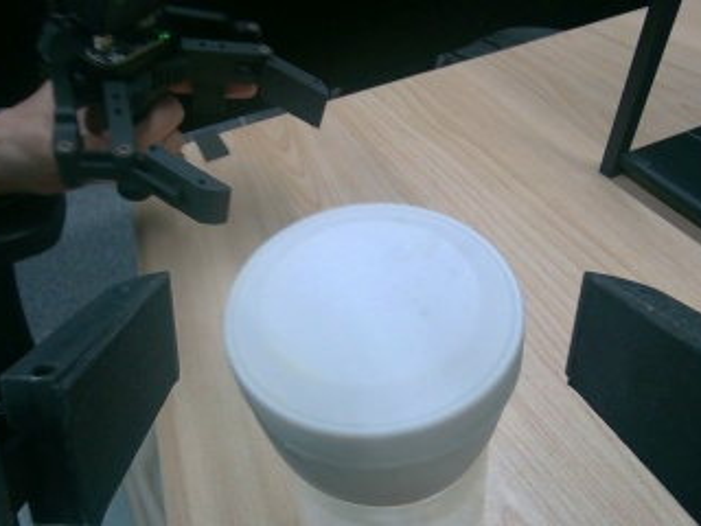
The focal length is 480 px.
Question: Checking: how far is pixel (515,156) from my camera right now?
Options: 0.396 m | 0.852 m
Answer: 0.396 m

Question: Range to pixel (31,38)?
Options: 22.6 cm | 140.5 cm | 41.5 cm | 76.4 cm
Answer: 41.5 cm

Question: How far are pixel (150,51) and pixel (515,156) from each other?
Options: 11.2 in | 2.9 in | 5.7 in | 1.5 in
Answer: 11.2 in

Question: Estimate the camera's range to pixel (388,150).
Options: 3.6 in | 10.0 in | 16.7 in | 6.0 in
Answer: 16.7 in

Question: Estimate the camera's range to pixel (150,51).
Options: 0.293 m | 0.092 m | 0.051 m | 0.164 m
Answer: 0.293 m

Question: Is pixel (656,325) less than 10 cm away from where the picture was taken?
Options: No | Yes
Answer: Yes

